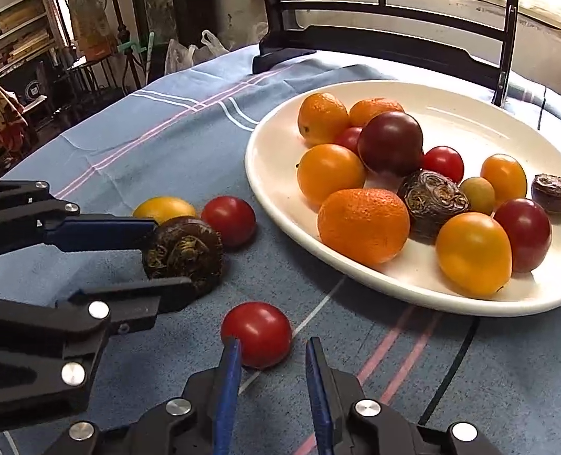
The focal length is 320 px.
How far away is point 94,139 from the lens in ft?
1.128

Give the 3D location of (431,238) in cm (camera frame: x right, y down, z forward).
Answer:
(8.6, 0.5, 17.0)

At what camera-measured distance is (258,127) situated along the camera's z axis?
0.224 meters

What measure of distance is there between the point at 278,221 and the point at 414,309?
0.259ft

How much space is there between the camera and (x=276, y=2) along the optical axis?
42.2 cm

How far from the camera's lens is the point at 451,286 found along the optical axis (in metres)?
0.143

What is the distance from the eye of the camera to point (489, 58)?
0.773m

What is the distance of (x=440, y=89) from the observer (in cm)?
27.2

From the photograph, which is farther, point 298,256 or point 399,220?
point 298,256

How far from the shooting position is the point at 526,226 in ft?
0.426

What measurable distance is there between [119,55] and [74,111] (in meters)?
1.111

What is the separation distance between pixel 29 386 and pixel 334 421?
8.2 cm

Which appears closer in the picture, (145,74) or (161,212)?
(161,212)

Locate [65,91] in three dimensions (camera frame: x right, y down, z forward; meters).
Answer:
(-2.517, -1.705, 2.981)

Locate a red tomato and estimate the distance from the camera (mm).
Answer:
(256,334), 123 mm

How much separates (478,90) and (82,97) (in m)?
3.492

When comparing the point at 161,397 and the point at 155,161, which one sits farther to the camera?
the point at 155,161

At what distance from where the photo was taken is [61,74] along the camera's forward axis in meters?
3.054
